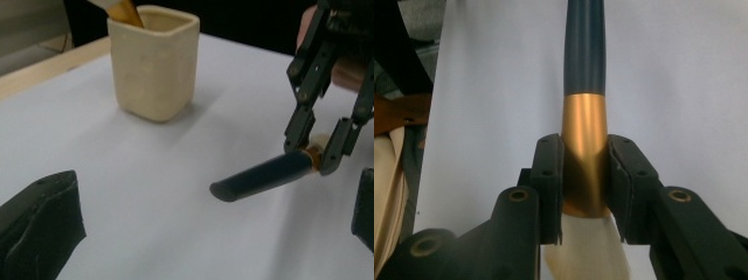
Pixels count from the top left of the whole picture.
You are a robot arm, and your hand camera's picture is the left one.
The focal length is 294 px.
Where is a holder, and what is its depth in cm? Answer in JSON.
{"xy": [154, 63], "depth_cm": 30.3}
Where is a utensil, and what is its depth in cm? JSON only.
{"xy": [263, 177], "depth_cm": 16.6}
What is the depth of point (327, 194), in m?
0.291
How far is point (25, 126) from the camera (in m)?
0.335
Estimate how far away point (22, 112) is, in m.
0.354
